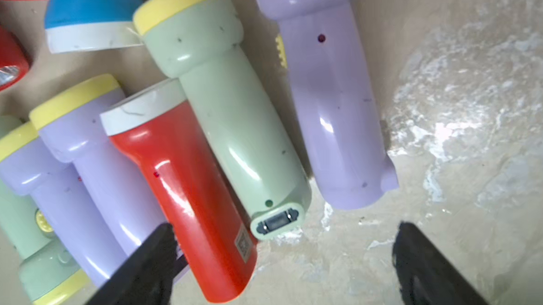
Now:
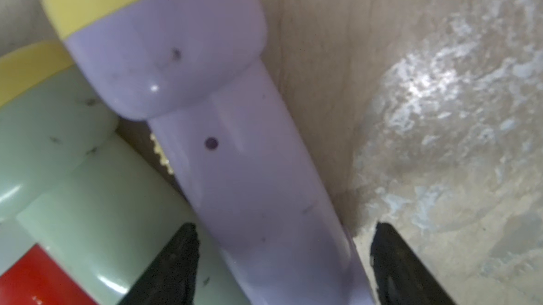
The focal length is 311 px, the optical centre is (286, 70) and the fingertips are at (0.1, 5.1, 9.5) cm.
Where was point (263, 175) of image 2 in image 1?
[344, 69]
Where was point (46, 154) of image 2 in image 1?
[214, 37]
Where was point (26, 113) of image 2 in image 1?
[210, 9]
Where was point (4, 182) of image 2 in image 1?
[192, 45]
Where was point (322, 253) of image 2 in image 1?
[371, 136]
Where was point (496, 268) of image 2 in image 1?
[489, 199]
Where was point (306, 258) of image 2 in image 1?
[360, 134]
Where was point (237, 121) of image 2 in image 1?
[336, 30]
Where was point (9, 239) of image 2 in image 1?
[172, 92]
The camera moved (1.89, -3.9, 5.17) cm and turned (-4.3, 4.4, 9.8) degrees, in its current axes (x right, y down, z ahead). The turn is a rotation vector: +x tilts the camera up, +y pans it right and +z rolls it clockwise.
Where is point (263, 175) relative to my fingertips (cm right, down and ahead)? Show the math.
Same point in image 1: (344, 69)
Lens distortion: small
With the camera's turn undone = (344, 69) rotated by (4.3, -4.4, -9.8) degrees = (317, 38)
Parallax in y = 38 - 175 = -137 px
Pixels from centre = 38 - 70 = -32 px
Depth = (focal length * move down - pixels from centre * move ahead) / parallax = (311 * (-3.9) - (-32) * 5.17) / (-137) = (-1212.9 - (-165.44)) / (-137) = -1047.46 / (-137) = 7.6 cm
Right of the camera: about -0.6 cm
Down from the camera: about 2.4 cm
From the fingertips = (right, down, depth) - fingertips = (-0.6, 2.4, 7.6) - (0.1, 5.1, 9.5) = (-0.7, -2.7, -1.9) cm
If I closed now, would that point be between the fingertips? no
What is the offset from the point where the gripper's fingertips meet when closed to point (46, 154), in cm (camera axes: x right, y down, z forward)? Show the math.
Same point in image 1: (214, 37)
Lens distortion: small
With the camera's turn undone = (214, 37) rotated by (4.3, -4.4, -9.8) degrees = (181, 28)
Parallax in x = 181 - 46 = 135 px
Pixels from centre = 181 - 286 = -105 px
Depth = (focal length * move right - pixels from centre * move ahead) / parallax = (311 * 1.89 - (-105) * 5.17) / 135 = (587.79 - (-542.85)) / 135 = 1130.64 / 135 = 8.4 cm
Right of the camera: about -6.5 cm
Down from the camera: about 2.1 cm
From the fingertips = (right, down, depth) - fingertips = (-6.5, 2.1, 8.4) - (0.1, 5.1, 9.5) = (-6.6, -3.0, -1.1) cm
If I closed now, would that point be between the fingertips? no
